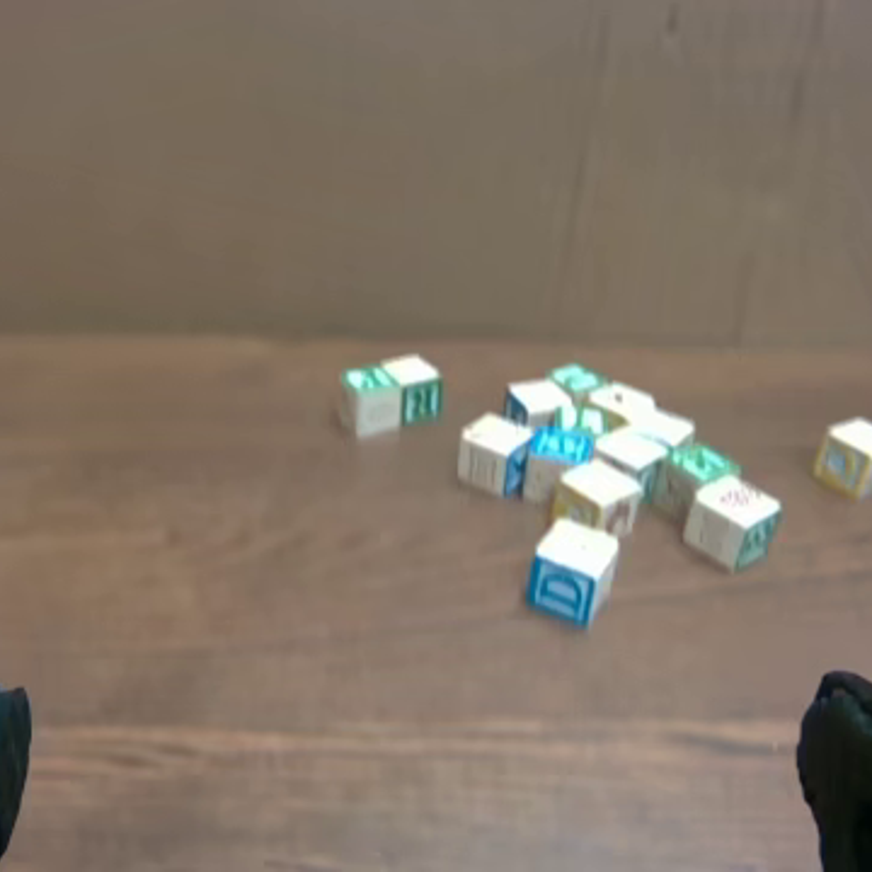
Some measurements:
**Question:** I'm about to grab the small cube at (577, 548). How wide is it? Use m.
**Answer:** 0.034 metres

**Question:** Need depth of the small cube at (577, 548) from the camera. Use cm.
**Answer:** 34.9 centimetres

